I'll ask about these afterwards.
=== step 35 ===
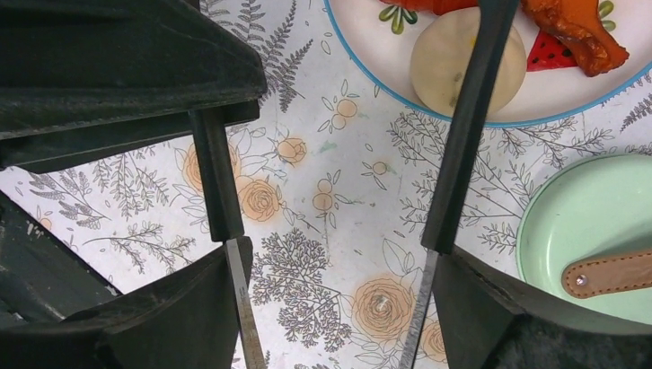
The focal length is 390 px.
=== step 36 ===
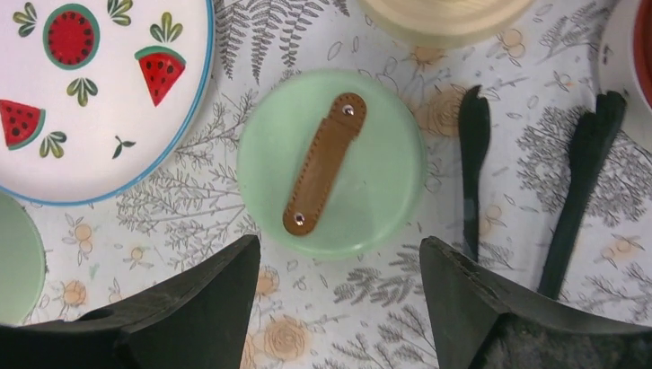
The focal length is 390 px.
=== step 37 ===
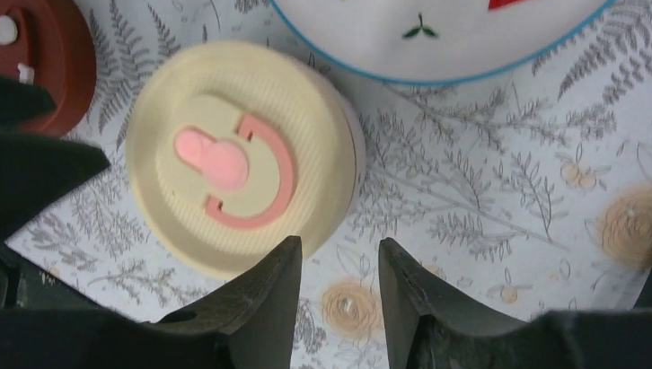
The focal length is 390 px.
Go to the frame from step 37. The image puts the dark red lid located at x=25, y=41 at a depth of 26.9 cm.
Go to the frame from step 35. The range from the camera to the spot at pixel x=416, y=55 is 20.6 cm.
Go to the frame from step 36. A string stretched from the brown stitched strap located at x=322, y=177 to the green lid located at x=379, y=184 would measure 3.1 cm.
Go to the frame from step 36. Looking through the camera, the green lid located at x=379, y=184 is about 20.6 cm away.
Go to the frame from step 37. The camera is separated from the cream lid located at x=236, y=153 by 18.4 cm.
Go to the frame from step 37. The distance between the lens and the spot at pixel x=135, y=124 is 20.0 cm.
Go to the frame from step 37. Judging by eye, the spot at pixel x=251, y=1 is 23.8 cm from the camera.
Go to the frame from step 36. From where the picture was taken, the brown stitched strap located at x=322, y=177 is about 19.8 cm away.
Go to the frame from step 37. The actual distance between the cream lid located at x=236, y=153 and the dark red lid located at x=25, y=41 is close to 19.9 cm.
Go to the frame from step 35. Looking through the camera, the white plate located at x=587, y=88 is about 20.4 cm away.
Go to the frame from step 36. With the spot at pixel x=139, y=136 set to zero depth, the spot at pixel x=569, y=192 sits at -5.2 cm.
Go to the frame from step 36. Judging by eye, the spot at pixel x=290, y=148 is 21.5 cm from the camera.
